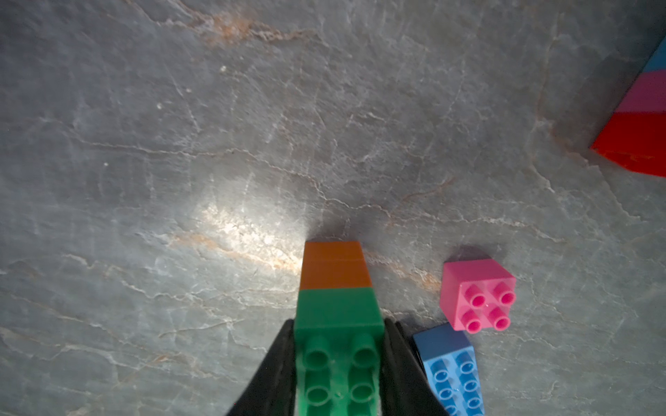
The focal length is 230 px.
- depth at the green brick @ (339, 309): 8.8 cm.
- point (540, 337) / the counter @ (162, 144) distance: 26.5 cm.
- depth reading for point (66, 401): 15.7 cm.
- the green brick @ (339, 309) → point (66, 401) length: 21.4 cm.
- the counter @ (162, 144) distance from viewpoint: 11.1 cm.
